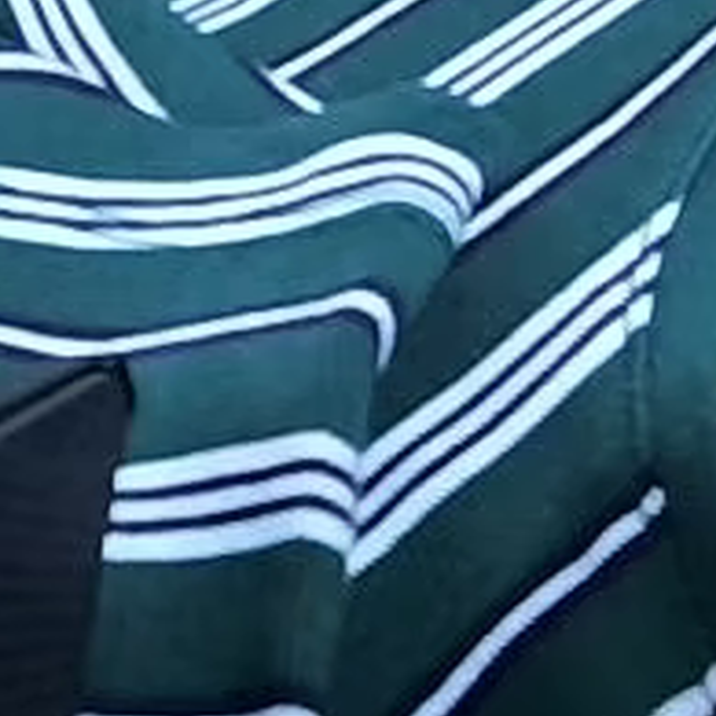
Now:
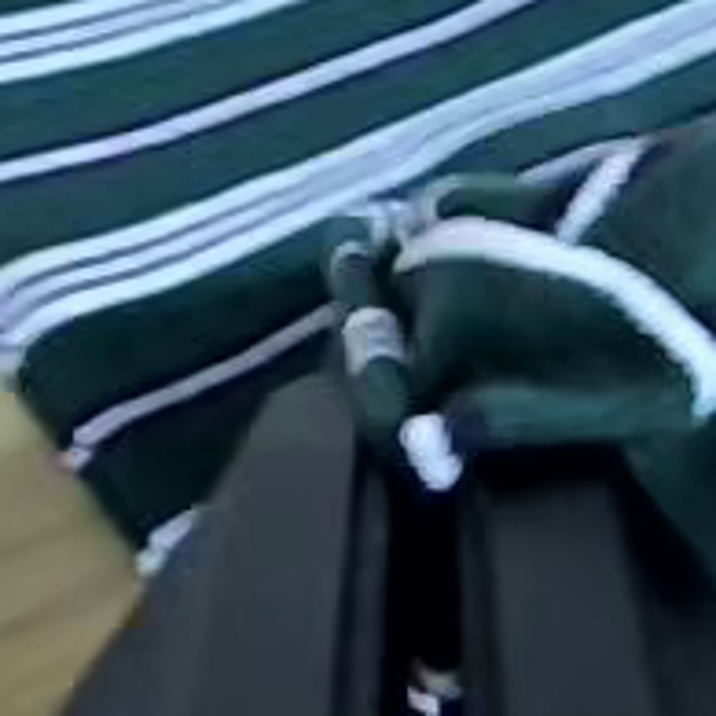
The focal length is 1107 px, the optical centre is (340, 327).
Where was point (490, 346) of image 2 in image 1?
moved
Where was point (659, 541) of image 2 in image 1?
on the gripper
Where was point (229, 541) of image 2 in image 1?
on the gripper
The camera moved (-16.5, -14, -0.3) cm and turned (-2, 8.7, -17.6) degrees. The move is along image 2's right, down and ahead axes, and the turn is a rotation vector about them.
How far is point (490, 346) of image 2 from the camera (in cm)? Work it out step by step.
Match in image 1: it moved, so can't triangulate
Depth by eye ≈ 7.7 cm
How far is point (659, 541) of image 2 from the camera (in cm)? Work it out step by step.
Match in image 1: it moves with the camera, so can't triangulate
Depth by eye ≈ 6.7 cm
